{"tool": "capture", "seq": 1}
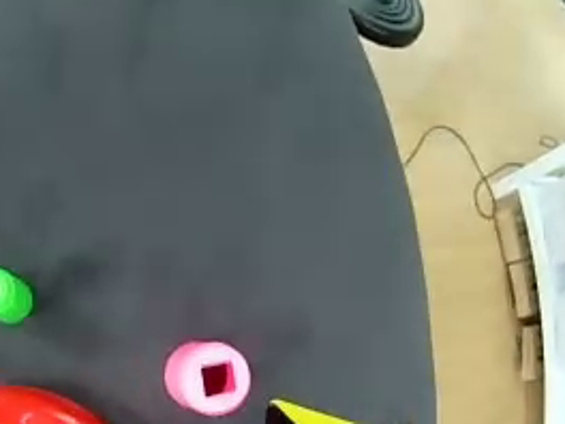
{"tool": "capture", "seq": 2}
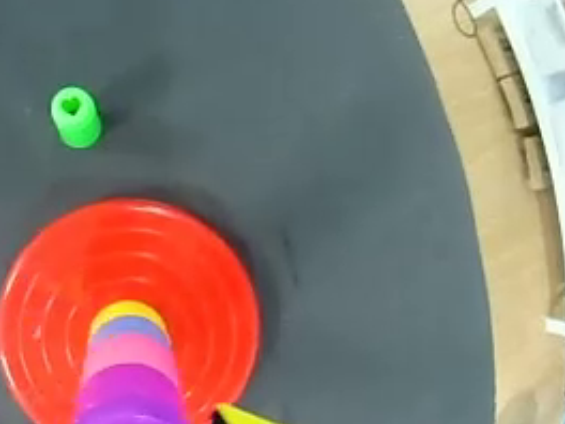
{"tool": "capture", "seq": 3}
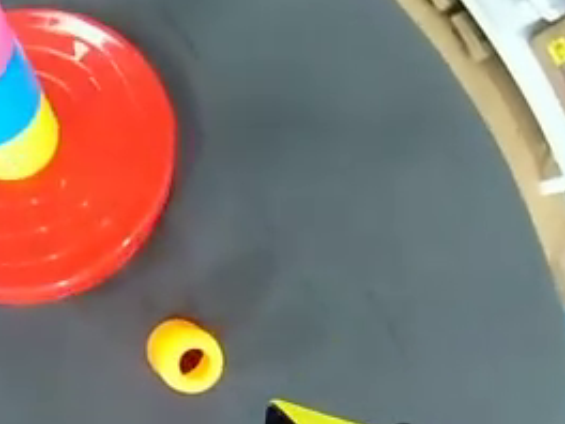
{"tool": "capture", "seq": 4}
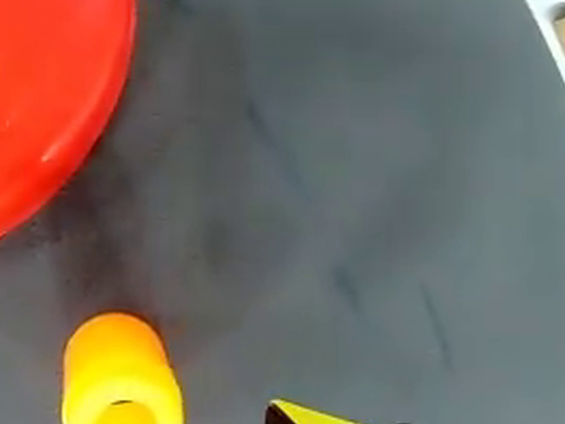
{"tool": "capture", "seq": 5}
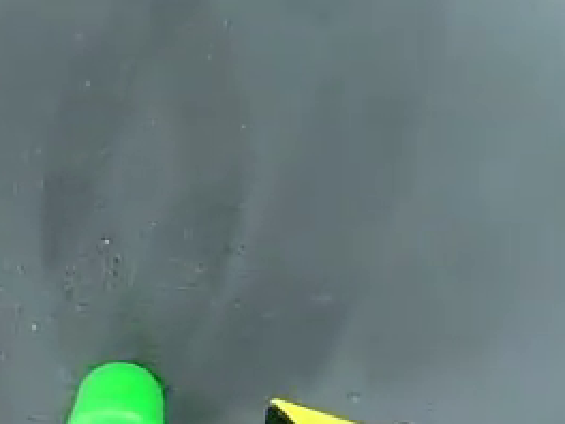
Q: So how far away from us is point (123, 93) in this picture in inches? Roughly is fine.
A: 6
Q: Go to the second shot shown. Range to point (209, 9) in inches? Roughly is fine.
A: 12
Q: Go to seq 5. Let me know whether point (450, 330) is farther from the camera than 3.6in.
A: Yes.
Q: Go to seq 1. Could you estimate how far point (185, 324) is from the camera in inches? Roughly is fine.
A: 10
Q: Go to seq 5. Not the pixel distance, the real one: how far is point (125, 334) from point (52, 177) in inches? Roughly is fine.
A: 2
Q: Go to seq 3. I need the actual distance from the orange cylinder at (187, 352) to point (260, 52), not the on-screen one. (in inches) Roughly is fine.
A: 7
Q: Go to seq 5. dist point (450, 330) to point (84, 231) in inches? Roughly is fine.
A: 6
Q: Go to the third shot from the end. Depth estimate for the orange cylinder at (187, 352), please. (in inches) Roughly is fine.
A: 8
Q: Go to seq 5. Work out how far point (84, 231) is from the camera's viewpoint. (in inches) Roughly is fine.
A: 5
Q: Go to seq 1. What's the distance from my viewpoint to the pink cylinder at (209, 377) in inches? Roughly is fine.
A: 9
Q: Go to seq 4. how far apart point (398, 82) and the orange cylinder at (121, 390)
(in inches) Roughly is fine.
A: 6
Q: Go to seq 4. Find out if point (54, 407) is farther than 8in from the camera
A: No.
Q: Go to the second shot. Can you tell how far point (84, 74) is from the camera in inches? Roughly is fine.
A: 11
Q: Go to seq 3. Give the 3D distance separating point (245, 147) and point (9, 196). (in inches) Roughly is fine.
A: 5
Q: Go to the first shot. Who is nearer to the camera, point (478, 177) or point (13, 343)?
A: point (13, 343)
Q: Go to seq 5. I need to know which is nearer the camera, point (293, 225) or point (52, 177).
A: point (52, 177)
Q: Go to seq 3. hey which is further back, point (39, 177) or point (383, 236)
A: point (383, 236)
